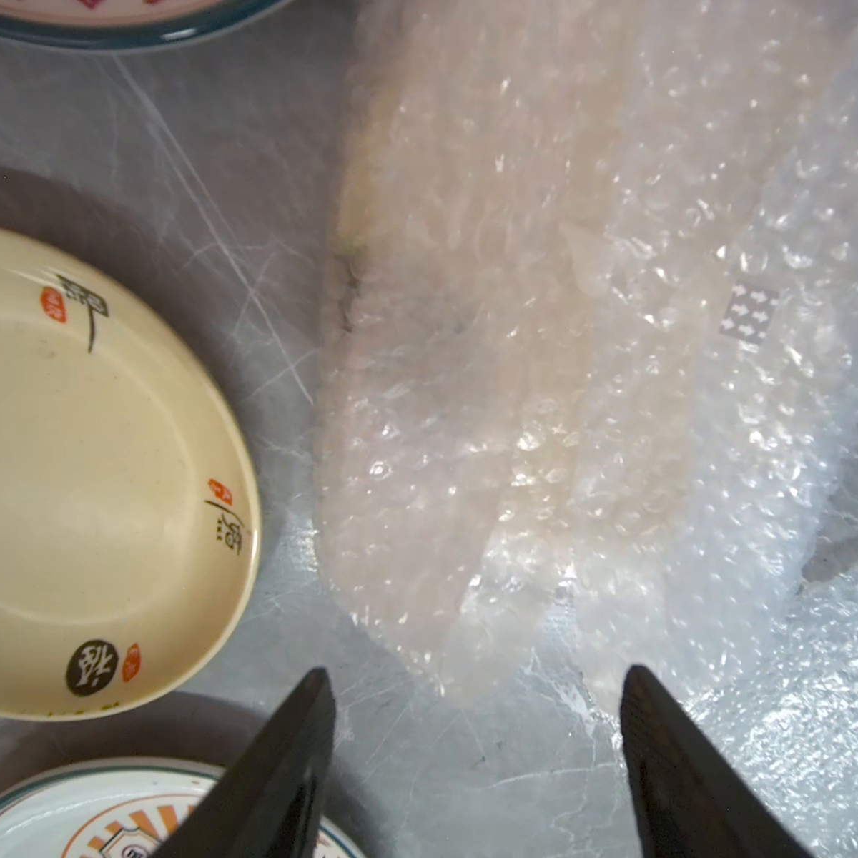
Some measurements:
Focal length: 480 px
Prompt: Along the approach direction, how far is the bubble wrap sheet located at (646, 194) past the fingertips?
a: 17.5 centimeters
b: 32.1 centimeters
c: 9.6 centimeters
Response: c

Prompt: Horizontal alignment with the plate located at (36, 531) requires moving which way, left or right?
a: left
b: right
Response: a

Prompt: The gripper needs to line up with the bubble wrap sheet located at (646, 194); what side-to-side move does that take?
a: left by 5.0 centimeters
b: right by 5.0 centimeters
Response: b

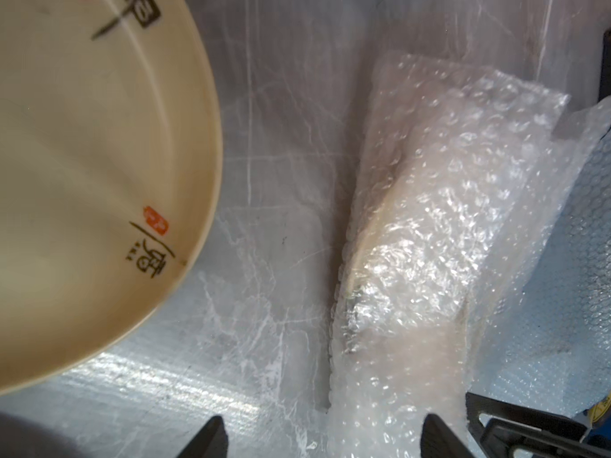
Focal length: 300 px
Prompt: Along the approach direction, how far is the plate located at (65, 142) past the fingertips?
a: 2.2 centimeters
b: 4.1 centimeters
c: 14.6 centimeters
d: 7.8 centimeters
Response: b

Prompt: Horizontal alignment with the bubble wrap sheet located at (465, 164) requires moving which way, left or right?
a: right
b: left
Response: a

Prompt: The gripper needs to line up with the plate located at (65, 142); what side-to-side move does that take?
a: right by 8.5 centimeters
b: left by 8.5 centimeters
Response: b

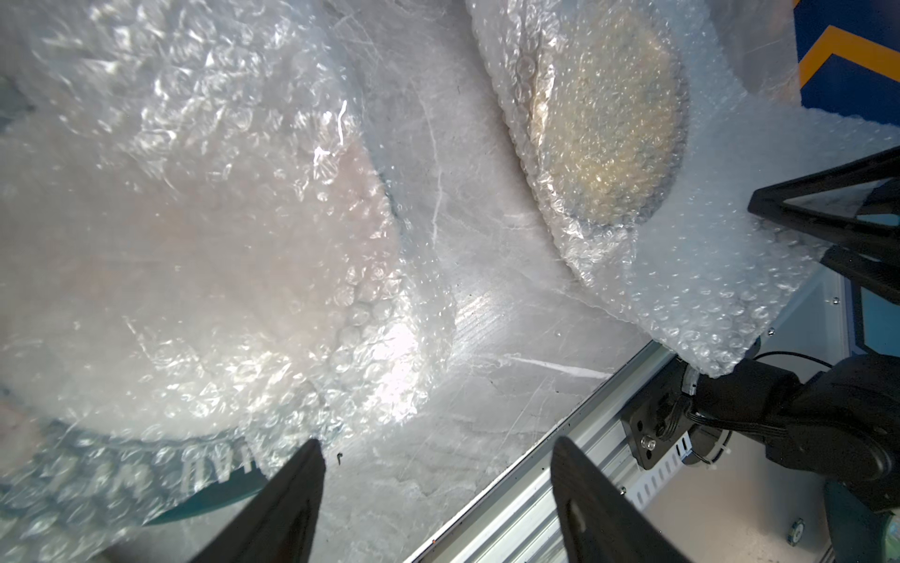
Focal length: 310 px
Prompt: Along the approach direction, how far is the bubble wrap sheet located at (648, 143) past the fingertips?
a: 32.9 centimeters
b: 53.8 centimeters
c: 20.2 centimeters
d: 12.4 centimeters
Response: c

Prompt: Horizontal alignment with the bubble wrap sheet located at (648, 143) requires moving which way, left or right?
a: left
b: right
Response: b

